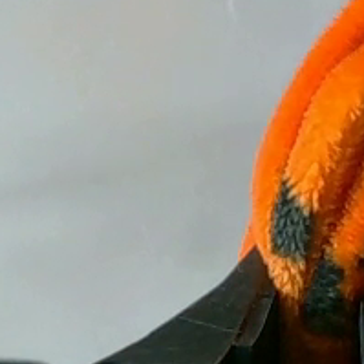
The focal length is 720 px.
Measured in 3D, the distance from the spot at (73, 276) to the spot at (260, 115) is 19.0cm.
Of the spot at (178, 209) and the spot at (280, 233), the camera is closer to the spot at (280, 233).
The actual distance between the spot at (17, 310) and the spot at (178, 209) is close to 13.9cm.
